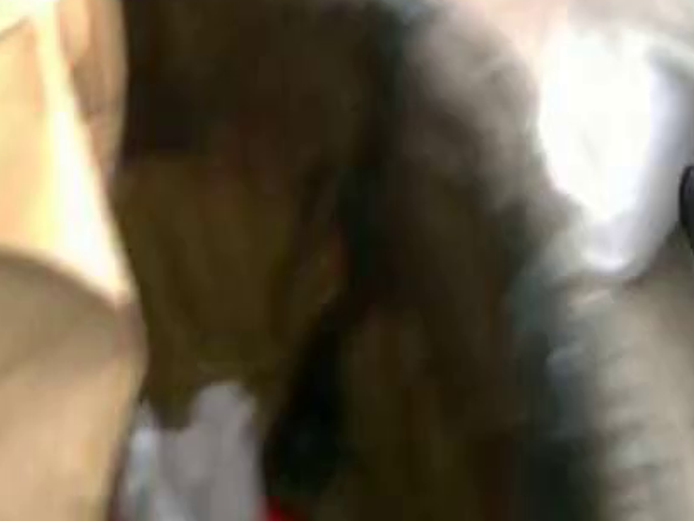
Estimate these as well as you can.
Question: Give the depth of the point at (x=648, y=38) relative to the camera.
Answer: About 32.0 inches.

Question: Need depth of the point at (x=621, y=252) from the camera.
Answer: 34.9 inches, roughly.

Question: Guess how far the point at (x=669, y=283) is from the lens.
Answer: Roughly 35.9 inches from the viewpoint.

